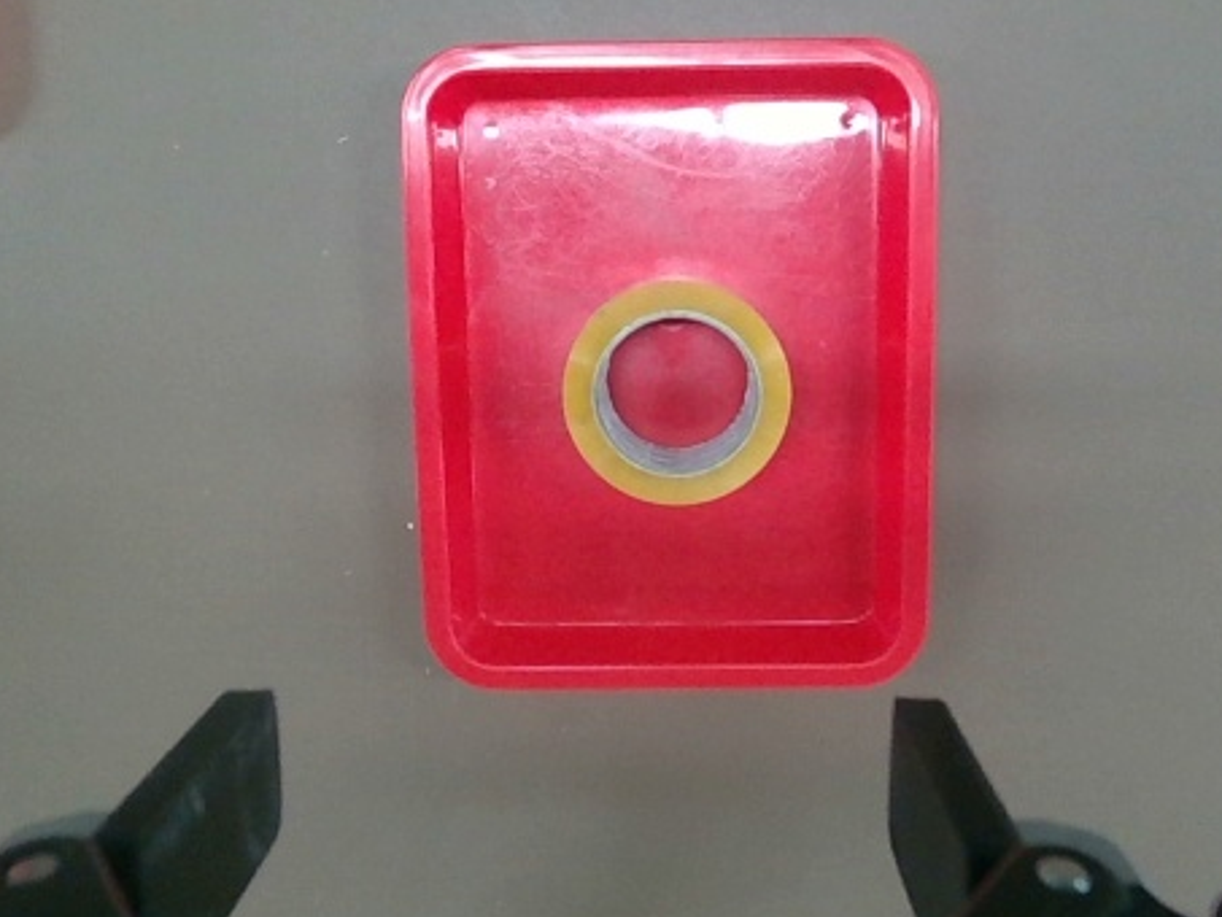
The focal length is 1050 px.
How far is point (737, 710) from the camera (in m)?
0.583
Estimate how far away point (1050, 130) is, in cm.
53.9
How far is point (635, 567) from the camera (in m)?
0.572
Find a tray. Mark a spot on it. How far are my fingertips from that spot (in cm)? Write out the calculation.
Where the fingertips would meet: at (596, 724), depth ≈ 16.4 cm
Tray: at (497, 610), depth ≈ 57.6 cm
Ahead = object depth − fingertip depth = 57.6 − 16.4 = 41.2 cm
Right of the fingertips ≈ -8.2 cm
Down from the fingertips ≈ 8.7 cm
Straight-line distance = √(ahead² + right² + down²) = √(41.2² + (-8.2)² + 8.7²) = 42.9 cm
